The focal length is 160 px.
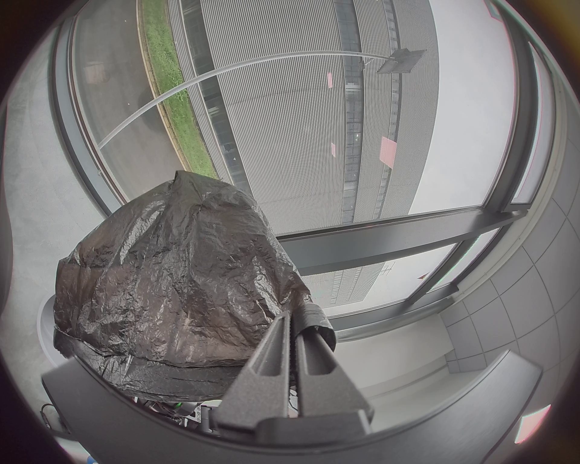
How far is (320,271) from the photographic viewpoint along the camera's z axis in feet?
1.86

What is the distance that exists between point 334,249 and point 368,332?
2026 mm

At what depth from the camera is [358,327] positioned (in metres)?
1.75

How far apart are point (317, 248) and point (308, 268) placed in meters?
0.09

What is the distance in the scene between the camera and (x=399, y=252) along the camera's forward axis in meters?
0.55

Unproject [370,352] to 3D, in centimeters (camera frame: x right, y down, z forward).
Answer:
(121.6, 180.1, 182.2)

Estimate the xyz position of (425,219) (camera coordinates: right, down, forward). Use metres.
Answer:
(0.678, -0.067, 0.625)

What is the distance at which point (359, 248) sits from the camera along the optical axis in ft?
1.89

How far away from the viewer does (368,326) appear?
1.77 meters

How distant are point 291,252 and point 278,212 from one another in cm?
17.5

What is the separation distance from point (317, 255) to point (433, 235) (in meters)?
0.56

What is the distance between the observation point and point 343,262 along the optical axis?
0.55 meters

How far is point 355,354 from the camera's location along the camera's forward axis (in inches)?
72.90

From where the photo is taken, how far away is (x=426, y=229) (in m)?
0.58

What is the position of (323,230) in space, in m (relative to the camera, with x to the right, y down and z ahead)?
(0.142, -0.008, 0.652)

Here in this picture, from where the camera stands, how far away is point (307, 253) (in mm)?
592
